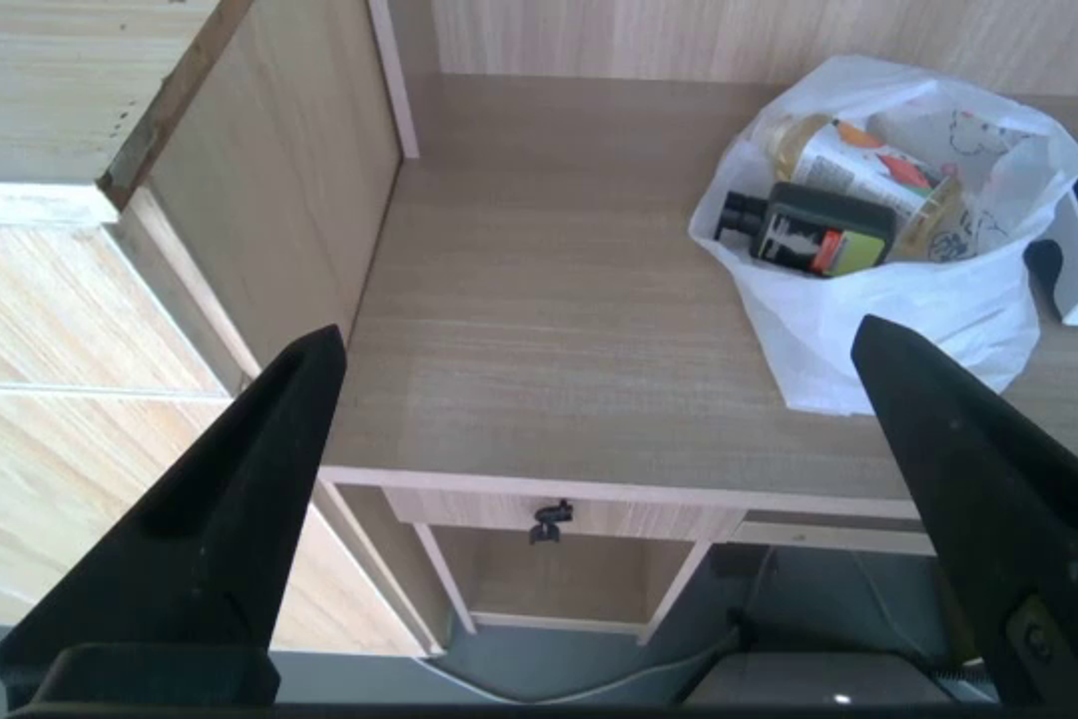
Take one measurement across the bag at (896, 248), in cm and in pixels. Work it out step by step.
Real size ≈ 23.3 cm
Opposite edges: (704, 199), (1027, 282)
Apparent size = √((1027 - 704)² + (282 - 199)²) = 333 px
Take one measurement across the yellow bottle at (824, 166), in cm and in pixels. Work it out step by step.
Real size ≈ 15.6 cm
Opposite edges: (762, 134), (936, 225)
Apparent size = √((936 - 762)² + (225 - 134)²) = 196 px
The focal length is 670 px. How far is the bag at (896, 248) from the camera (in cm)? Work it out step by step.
Depth = focal length · real size / apparent size = 670 · 23.3 / 333 = 46.9 cm
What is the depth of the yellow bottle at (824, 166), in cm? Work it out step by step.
Depth = focal length · real size / apparent size = 670 · 15.6 / 196 = 53.3 cm
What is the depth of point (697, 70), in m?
0.67
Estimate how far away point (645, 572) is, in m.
0.95
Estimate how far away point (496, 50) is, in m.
0.67
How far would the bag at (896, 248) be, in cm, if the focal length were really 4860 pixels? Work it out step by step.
Depth = focal length · real size / apparent size = 4860 · 23.3 / 333 = 340.1 cm
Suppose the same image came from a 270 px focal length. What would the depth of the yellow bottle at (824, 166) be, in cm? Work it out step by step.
Depth = focal length · real size / apparent size = 270 · 15.6 / 196 = 21.5 cm
